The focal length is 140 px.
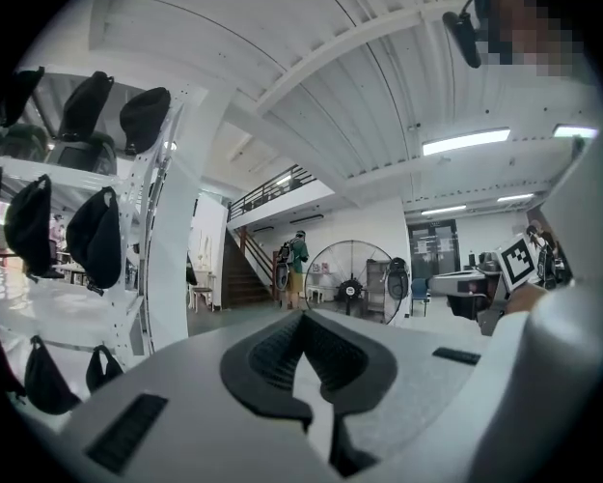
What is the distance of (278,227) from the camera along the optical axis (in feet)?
18.388

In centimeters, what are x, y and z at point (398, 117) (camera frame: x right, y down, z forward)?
(117.2, -148.8, 120.9)

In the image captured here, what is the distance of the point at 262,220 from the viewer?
4.986m

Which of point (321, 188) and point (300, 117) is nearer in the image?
point (300, 117)

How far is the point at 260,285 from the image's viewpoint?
4.101m

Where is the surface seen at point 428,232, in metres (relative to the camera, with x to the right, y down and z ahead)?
(4.652, -0.318, 4.285)

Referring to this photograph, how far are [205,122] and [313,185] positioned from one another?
2.737 metres

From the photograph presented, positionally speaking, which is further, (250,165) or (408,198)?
(250,165)

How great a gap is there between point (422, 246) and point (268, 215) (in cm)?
552.5

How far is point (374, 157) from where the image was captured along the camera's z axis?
201.9cm

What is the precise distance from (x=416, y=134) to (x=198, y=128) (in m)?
2.479

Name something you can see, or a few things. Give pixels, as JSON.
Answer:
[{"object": "person", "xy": [298, 262]}]

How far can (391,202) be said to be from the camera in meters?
3.209

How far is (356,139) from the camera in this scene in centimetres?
169.0

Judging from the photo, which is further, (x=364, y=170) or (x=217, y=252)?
(x=217, y=252)

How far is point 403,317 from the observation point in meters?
2.655

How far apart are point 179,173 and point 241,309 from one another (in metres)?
2.867

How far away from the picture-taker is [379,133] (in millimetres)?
1527
